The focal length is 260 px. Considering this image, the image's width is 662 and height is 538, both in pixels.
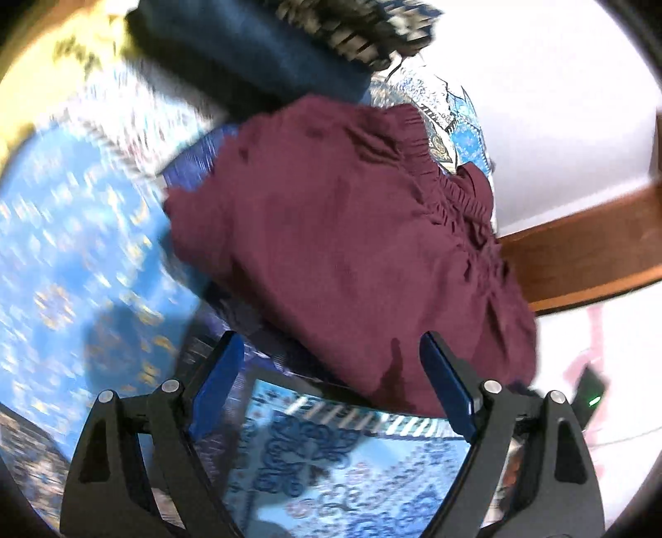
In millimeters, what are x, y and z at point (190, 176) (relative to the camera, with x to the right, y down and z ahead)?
(-95, -61, 145)

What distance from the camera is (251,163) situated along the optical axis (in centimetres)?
12.6

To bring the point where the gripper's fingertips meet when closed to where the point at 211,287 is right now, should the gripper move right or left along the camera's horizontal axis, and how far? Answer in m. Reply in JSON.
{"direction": "left", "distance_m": 0.069}

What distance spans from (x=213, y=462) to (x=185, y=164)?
0.184 m

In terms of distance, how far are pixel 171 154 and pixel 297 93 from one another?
0.106 meters

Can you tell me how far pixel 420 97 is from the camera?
1.395 ft

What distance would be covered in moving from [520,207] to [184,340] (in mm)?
2337

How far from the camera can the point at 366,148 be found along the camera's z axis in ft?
0.533

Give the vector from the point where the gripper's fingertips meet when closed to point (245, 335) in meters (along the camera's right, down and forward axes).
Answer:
(-0.048, 0.003, 0.002)

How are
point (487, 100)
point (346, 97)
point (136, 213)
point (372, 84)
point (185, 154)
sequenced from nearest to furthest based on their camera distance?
point (136, 213) < point (185, 154) < point (346, 97) < point (372, 84) < point (487, 100)

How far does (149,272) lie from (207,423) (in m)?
0.097

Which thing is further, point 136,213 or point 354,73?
point 354,73

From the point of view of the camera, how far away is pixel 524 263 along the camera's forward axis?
1.689 m

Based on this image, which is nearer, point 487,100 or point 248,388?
point 248,388

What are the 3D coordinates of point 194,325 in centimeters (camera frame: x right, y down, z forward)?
(-7.7, 3.3, 12.5)

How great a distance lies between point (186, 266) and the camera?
0.429ft

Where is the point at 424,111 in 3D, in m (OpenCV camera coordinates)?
(0.147, -0.245, 0.330)

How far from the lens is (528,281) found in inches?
62.86

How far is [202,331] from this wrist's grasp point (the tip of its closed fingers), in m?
0.072

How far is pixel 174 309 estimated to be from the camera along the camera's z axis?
0.122 meters

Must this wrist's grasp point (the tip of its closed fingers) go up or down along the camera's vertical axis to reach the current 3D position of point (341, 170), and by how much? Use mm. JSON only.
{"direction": "up", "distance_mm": 93}

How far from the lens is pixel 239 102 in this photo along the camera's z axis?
19.2 centimetres

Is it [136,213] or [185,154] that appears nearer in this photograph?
[136,213]

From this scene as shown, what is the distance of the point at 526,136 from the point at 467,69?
1.974 ft

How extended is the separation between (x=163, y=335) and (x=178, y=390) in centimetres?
6.9

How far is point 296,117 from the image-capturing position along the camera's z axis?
147 millimetres

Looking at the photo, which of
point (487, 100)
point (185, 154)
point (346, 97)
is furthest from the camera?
point (487, 100)
